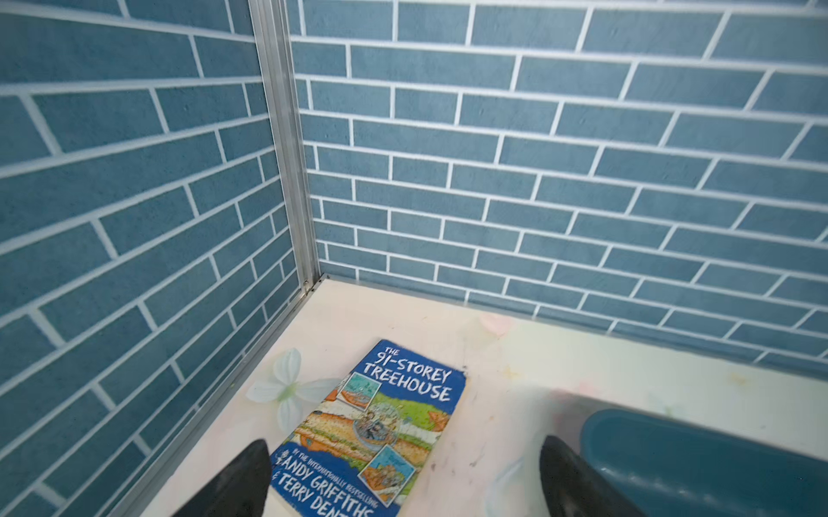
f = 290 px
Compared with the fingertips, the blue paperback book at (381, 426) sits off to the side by 2.5 cm left.
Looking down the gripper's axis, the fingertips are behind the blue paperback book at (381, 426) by 14.1 cm.
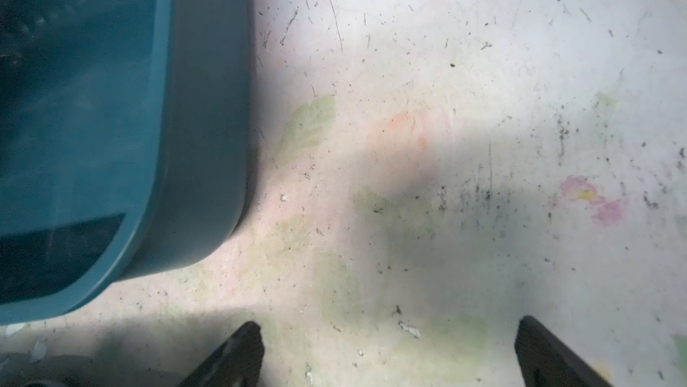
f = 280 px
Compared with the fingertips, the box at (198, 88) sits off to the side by 8.4 cm left.
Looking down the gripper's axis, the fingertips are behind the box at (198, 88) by 6.4 cm.
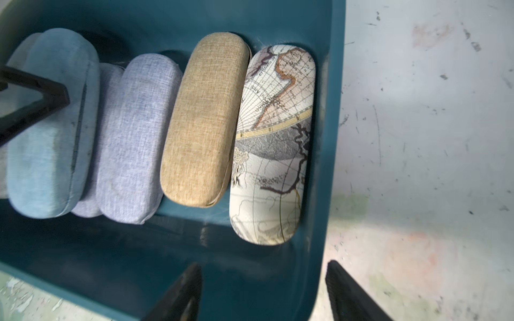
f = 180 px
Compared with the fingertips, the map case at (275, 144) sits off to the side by 1.3 cm right.
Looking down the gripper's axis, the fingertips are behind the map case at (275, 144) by 7.2 cm.
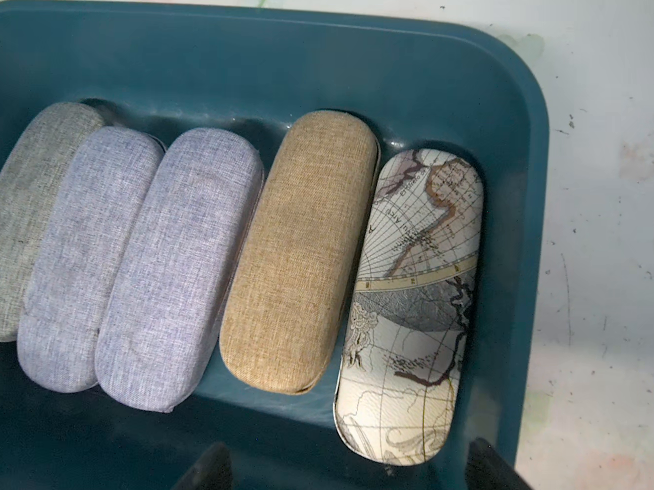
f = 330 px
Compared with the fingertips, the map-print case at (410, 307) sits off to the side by 3.7 cm right.
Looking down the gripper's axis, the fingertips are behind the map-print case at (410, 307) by 8.1 cm.
